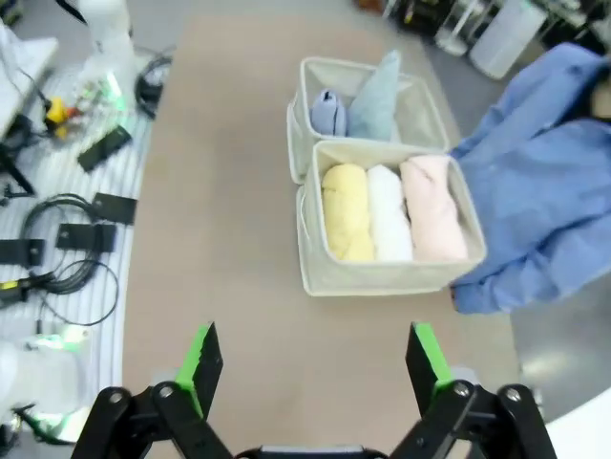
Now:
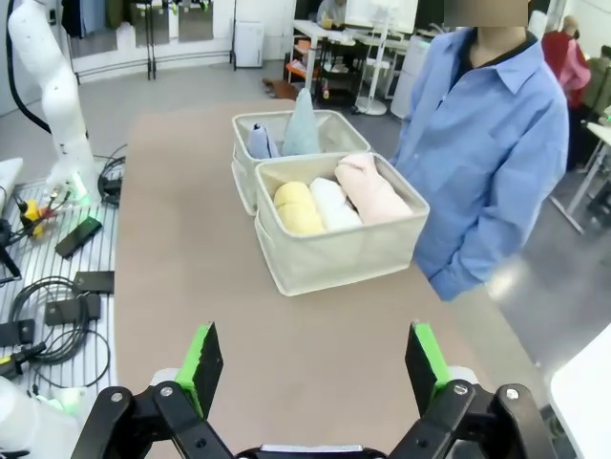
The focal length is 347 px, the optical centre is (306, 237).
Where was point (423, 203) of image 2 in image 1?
[481, 244]
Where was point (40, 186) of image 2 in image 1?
[72, 75]
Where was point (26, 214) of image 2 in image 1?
[49, 115]
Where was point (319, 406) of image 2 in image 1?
[309, 419]
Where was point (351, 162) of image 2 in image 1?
[423, 167]
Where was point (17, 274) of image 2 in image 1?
[30, 191]
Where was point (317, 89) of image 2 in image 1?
[401, 6]
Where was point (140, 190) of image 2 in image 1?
[178, 118]
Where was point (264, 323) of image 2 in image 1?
[280, 321]
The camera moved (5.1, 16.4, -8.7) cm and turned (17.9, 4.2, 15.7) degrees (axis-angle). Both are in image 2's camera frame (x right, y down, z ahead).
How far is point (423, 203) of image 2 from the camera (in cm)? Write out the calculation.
Same point in image 1: (481, 244)
Lens distortion: too large to triangulate
Depth by eye: about 62.2 cm
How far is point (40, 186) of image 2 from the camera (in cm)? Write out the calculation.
Same point in image 1: (72, 75)
Lens distortion: too large to triangulate
Depth by eye: about 94.8 cm
